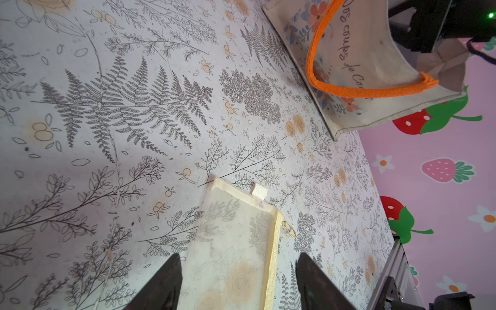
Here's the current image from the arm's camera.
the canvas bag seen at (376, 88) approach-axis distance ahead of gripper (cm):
24.2
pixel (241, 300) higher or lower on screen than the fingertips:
lower
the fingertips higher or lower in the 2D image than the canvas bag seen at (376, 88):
lower
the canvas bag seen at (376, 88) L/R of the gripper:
right
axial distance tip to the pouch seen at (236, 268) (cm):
5.5
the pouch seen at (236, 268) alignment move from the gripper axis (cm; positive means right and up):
[-0.6, -9.3]
